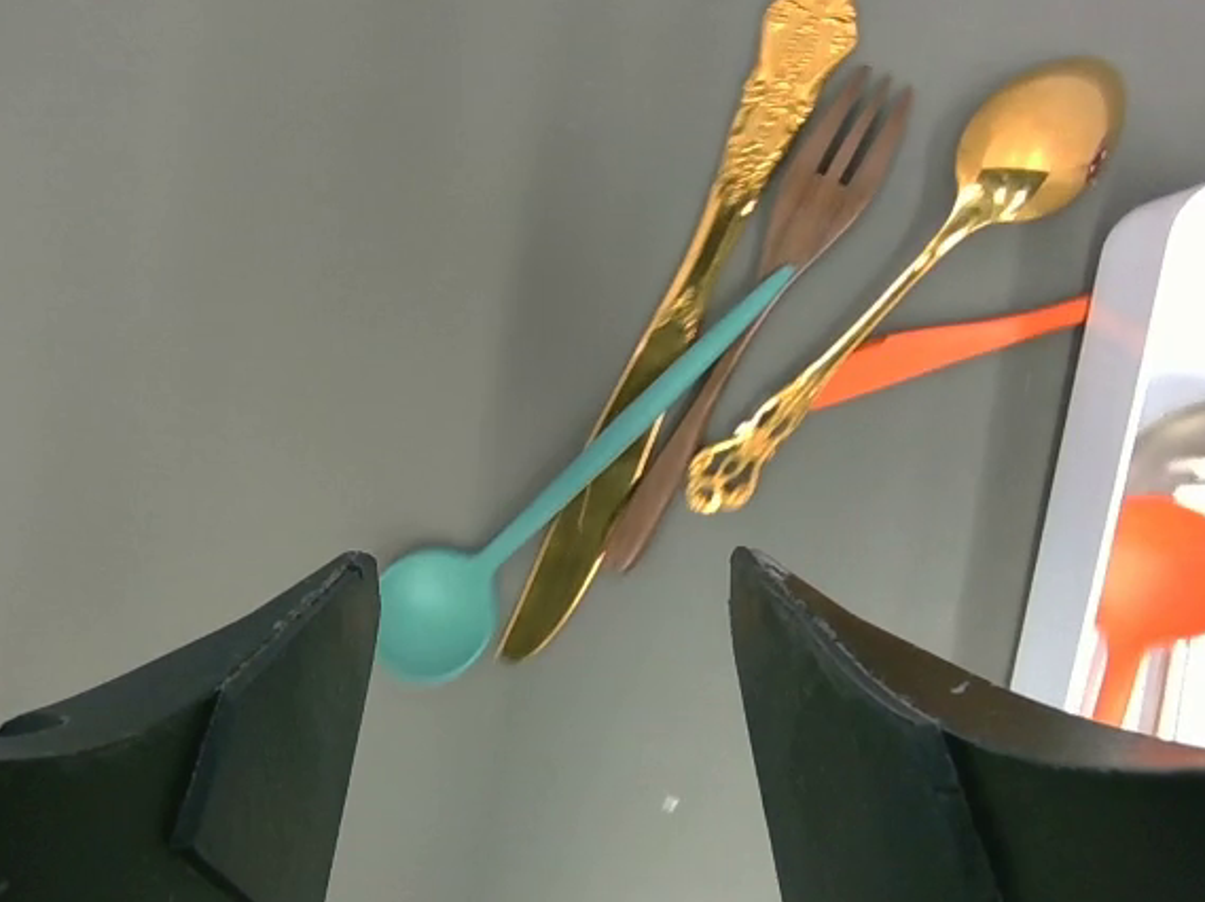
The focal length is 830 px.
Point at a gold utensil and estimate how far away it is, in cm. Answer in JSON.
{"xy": [1034, 145], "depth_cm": 22.0}
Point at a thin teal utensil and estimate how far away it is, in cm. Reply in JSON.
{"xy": [437, 625], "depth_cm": 27.3}
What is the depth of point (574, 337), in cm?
26.0
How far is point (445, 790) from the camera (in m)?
0.290
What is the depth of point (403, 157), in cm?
26.5
